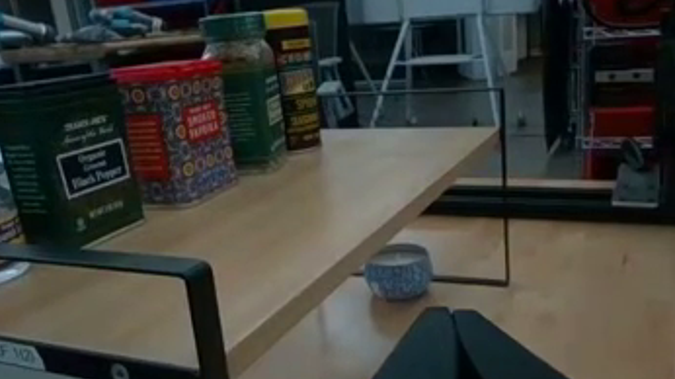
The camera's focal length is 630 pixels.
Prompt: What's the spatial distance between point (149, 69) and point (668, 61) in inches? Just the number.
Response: 16.3

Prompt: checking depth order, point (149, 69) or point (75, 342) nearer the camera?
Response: point (75, 342)

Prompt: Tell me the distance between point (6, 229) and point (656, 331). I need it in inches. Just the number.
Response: 17.2

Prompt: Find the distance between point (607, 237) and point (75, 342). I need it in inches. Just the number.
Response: 22.6

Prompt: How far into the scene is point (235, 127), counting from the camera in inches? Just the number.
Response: 17.6

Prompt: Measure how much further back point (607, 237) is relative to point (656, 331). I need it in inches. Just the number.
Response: 7.6

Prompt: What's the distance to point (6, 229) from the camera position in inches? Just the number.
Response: 11.6

